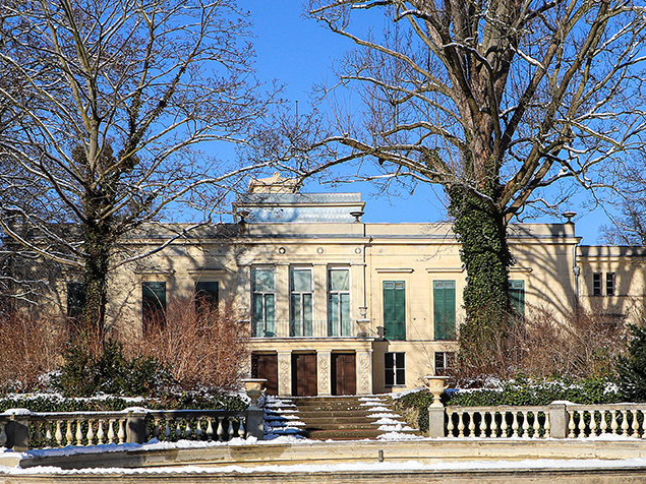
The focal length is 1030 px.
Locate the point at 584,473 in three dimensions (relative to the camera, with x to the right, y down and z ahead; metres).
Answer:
(2.98, 2.63, 11.66)

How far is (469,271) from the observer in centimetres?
2625

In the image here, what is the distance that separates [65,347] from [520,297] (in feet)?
59.4

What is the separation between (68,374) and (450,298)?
61.3ft

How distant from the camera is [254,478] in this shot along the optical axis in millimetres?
11668

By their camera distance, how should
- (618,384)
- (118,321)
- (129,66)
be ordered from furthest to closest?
(118,321)
(129,66)
(618,384)

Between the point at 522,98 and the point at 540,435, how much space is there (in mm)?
10518

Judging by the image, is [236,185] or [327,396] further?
[327,396]

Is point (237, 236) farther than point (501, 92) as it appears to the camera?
Yes

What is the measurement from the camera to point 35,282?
3014cm

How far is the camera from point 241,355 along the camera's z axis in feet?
94.0

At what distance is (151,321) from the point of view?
3085 centimetres

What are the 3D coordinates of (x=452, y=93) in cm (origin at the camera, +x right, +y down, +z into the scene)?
(329, -379, 2614)

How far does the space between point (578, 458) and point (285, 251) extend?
2017cm

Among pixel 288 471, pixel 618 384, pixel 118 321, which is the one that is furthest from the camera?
pixel 118 321

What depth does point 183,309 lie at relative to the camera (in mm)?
30725

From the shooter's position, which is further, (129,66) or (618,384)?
(129,66)

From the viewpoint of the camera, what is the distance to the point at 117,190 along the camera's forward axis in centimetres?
2419

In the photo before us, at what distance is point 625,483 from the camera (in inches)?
463

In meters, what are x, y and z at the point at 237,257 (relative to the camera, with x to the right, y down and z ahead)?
(-2.93, 0.54, 35.94)

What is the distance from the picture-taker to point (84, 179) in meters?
23.4

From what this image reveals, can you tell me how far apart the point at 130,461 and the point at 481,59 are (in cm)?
1388

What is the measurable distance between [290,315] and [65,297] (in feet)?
26.0
